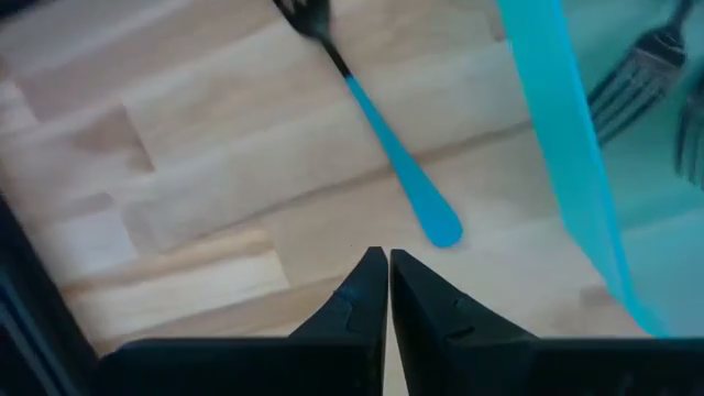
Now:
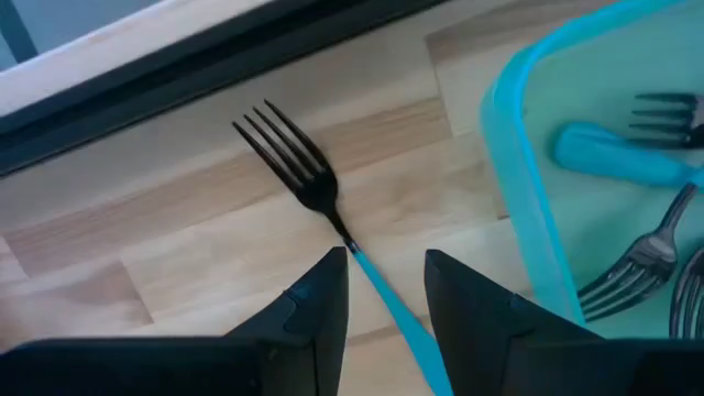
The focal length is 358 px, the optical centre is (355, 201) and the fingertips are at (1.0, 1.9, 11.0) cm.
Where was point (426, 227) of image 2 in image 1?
[419, 51]
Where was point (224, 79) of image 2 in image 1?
out of view
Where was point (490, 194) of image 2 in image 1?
[485, 11]
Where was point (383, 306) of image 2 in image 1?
[377, 144]
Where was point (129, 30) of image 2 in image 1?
out of view
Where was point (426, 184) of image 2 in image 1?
[419, 3]
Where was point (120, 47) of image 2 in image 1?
out of view
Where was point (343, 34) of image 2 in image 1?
out of view
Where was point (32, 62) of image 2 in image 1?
out of view
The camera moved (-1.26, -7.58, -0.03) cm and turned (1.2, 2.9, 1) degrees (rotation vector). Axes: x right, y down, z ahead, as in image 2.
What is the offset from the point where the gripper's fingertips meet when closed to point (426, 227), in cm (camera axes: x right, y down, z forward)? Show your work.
Same point in image 1: (419, 51)
Lens distortion: small
Corrected for the turn = (419, 51) rotated by (-1.2, -2.9, -1) degrees = (397, 60)
Parallax in y = 60 - 227 = -167 px
Pixels from centre = 60 - 201 = -141 px
Depth = (focal length × move down - pixels from centre × move ahead) / parallax = (358 × (-7.58) - (-141) × (-0.03)) / (-167) = (-2713.64 - 4.23) / (-167) = -2717.87 / (-167) = 16.3 cm
Right of the camera = (x - centre x) × depth / focal length = (426 - 355) × 16.3 / 358 = 3.2 cm
Down from the camera = (y - centre y) × depth / focal length = (227 - 201) × 16.3 / 358 = 1.2 cm
Offset = (right, down, depth) - fingertips = (3.2, 1.2, 16.3) - (1.0, 1.9, 11.0) = (2.2, -0.7, 5.3) cm
Between the fingers? no
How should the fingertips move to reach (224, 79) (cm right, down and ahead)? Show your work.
Same point in image 1: out of view, so can't triangulate
Depth ≈ 13.9 cm
Right of the camera = (x - centre x) × depth / focal length = (224 - 355) × 13.9 / 358 = -5.1 cm
Down from the camera = (y - centre y) × depth / focal length = (79 - 201) × 13.9 / 358 = -4.7 cm
Offset = (right, down, depth) - fingertips = (-5.1, -4.7, 13.9) - (1.0, 1.9, 11.0) = (-6.1, -6.6, 2.9) cm
Between the fingers? no
